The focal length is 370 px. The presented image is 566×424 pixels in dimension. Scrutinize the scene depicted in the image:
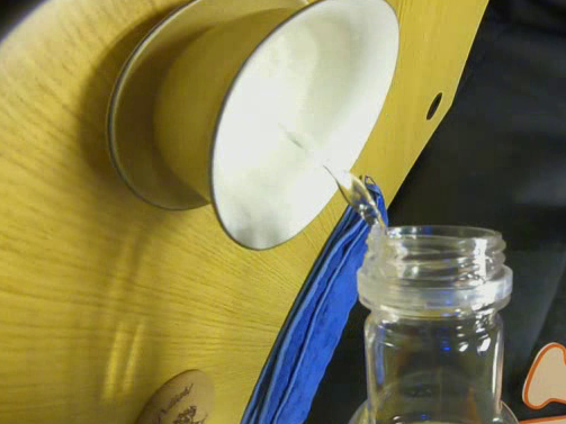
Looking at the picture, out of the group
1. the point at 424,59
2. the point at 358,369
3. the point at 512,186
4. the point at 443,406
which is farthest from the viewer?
the point at 512,186

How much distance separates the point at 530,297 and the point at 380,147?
0.366 metres

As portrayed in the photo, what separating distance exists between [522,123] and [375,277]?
75.2 cm

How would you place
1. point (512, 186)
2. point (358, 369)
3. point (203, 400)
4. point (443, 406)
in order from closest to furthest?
point (443, 406)
point (203, 400)
point (358, 369)
point (512, 186)

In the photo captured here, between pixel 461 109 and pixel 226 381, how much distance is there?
0.714m

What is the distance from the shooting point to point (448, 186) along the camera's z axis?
0.614 meters

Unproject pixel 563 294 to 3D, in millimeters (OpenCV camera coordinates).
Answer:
(453, 140, 446)

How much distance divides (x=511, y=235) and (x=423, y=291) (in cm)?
57.1

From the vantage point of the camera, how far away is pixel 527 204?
0.547 meters

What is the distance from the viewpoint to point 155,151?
0.115 metres

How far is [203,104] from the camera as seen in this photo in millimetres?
84

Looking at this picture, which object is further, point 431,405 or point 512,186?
point 512,186

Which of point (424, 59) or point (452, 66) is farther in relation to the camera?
point (452, 66)

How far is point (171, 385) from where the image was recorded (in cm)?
20.7

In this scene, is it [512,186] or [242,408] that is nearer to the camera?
[242,408]

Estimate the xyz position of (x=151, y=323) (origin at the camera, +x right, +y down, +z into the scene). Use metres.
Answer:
(-0.077, 0.060, 0.183)

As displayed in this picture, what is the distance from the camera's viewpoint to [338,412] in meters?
0.475

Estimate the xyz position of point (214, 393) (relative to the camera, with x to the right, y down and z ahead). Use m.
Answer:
(-0.071, 0.160, 0.269)

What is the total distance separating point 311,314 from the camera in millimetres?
388

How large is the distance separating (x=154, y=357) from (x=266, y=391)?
0.214m

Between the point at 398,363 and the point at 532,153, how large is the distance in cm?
70.3

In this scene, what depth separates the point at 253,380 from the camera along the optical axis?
0.347m

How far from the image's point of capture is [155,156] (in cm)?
11.8
